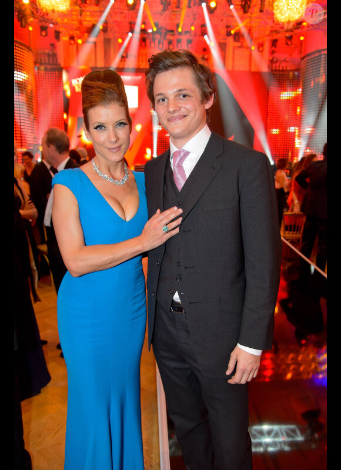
The z-distance from the camera to the white dress shirt at (189, 166) is 1.79 m.
From the viewpoint of this photo, the diamond necklace at (109, 177) is 1.91 m away.
Measured from the camera, the point at (184, 345) is 1.84 m away.
The black dress in background at (25, 319) lies at roughly 2.61 m from the camera.
Along the camera's viewing axis, the man in dark suit at (57, 164) is 3.03 m out.
The suit jacket at (224, 247) sits 1.70 m from the camera.
